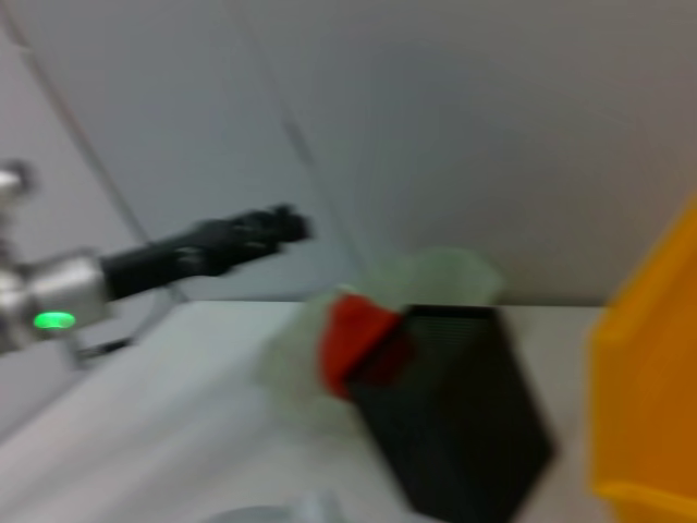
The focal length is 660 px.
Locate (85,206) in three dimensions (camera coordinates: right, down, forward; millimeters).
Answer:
(-368, -77, 904)

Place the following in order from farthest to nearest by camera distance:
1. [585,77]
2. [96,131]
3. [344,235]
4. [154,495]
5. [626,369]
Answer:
1. [96,131]
2. [344,235]
3. [154,495]
4. [585,77]
5. [626,369]

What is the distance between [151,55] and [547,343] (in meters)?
0.472

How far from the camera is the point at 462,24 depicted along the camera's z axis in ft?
1.485

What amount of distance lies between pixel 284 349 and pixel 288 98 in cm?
22.8

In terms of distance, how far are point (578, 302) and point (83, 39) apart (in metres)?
0.572

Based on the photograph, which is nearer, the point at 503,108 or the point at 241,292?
the point at 503,108

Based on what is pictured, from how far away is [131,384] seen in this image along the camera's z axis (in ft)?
2.508

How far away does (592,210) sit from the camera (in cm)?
47.3

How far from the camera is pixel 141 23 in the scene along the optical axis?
0.649 m

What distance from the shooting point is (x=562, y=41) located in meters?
0.417

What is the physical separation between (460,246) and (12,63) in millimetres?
628

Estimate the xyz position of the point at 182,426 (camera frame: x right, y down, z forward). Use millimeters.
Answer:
(-163, 154, 625)

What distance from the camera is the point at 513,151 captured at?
1.590ft

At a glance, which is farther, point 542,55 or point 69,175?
point 69,175

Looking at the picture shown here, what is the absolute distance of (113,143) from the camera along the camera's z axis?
797 mm

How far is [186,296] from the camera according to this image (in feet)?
3.023

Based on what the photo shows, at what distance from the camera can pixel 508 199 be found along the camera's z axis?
1.684 feet

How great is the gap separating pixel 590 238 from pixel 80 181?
2.257 ft

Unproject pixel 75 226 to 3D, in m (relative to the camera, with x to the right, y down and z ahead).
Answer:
(-0.377, -0.050, 0.896)

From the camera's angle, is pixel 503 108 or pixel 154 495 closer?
pixel 503 108

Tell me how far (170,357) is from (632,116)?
1.874ft

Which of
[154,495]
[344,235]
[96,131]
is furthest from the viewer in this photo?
[96,131]
